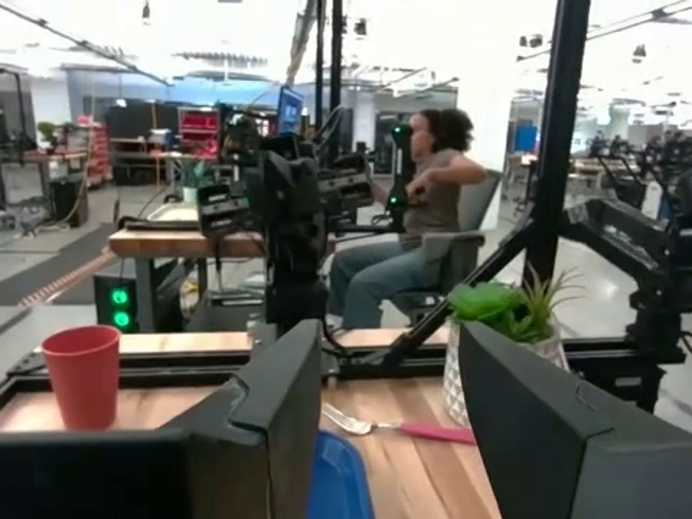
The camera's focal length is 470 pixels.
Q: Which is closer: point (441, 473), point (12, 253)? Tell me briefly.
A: Of point (441, 473) and point (12, 253), the one in front from the camera's view is point (441, 473).
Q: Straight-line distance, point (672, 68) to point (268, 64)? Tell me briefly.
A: The straight-line distance between point (672, 68) and point (268, 64) is 4.07 metres.
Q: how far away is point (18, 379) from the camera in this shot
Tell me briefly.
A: From where the picture was taken, point (18, 379) is about 0.61 metres away.
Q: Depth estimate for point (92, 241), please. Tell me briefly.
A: Relative to the camera, point (92, 241) sits at a depth of 4.52 metres.
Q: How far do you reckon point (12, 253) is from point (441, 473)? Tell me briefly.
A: Between point (12, 253) and point (441, 473), the distance is 4.67 metres.
